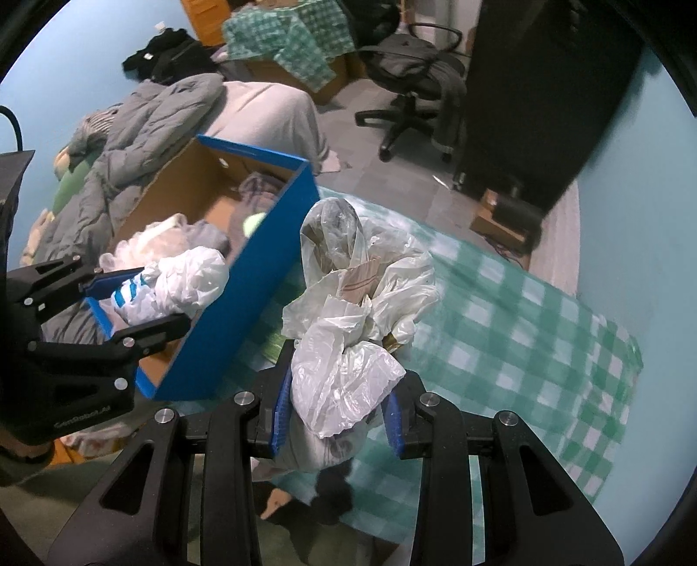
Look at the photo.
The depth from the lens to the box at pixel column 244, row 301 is 27.0 centimetres.
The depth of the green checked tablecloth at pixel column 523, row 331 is 26.0 centimetres.
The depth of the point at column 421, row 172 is 115.1 centimetres.
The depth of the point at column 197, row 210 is 38.6 centimetres.
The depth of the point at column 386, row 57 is 77.6 centimetres.
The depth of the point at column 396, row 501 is 21.8 centimetres.
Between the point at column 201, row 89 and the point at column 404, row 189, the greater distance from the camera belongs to the point at column 404, row 189.
